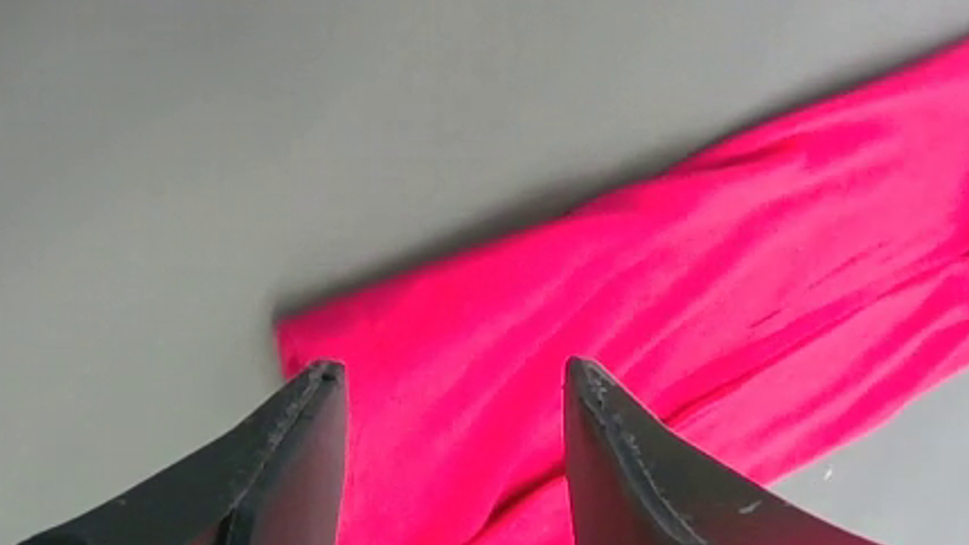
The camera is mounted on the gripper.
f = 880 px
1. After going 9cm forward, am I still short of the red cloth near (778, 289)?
Yes.
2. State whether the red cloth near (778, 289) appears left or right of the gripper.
Right.
